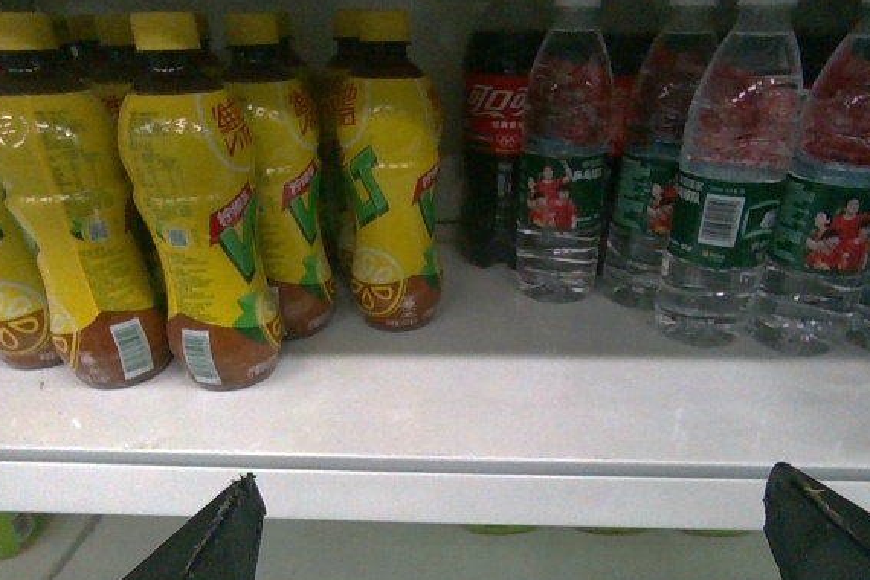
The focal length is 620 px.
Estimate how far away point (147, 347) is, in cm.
37.3
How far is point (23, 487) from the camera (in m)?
0.327
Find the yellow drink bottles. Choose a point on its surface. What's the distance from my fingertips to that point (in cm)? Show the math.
Where the fingertips would meet: pixel (507, 507), depth ≈ 10.0 cm
Yellow drink bottles: pixel (199, 200), depth ≈ 31.2 cm
Forward = object depth − fingertip depth = 31.2 − 10.0 = 21.2 cm
Right of the fingertips ≈ -13.9 cm
Down from the fingertips ≈ -10.9 cm
Straight-line distance = √(forward² + right² + down²) = √(21.2² + (-13.9)² + (-10.9)²) = 27.6 cm
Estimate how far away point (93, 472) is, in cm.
32.4
